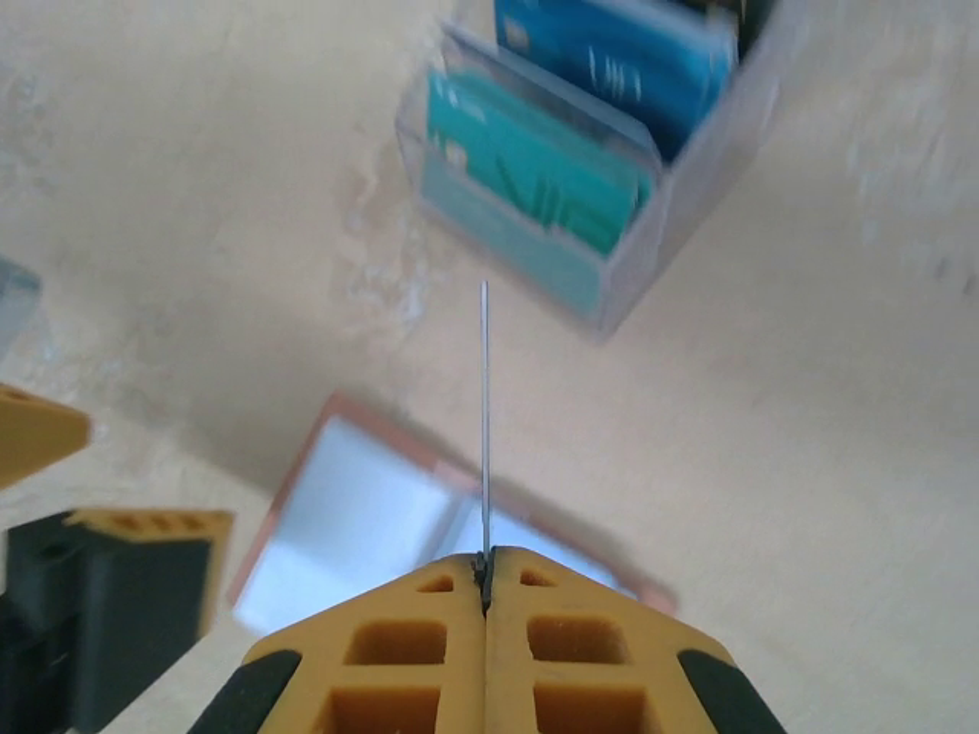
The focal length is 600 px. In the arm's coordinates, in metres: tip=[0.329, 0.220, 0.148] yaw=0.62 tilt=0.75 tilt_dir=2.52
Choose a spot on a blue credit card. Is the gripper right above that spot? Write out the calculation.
Blue credit card: at (653, 60)
Where the gripper would land: (598, 537)
Offset right in the image ≈ 0.030 m
Offset up in the image ≈ 0.143 m
Image right, in the arm's axes = (cos(yaw), sin(yaw)) = (cos(0.62), sin(0.62)) = (0.814, 0.581)
Image up, in the arm's axes = (-sin(yaw), cos(yaw)) = (-0.581, 0.814)
Move = offset right × image right + offset up × image up = 0.030 × (0.814, 0.581) + 0.143 × (-0.581, 0.814) = (-0.059, 0.134) m
Target = tip + move = (0.329, 0.220) + (-0.059, 0.134) = (0.270, 0.354) m
Distance to move = √((-0.059)² + 0.134²) = 0.146 m
Lined up (within 0.02 m)? 0.146 ≥ 0.02, so no
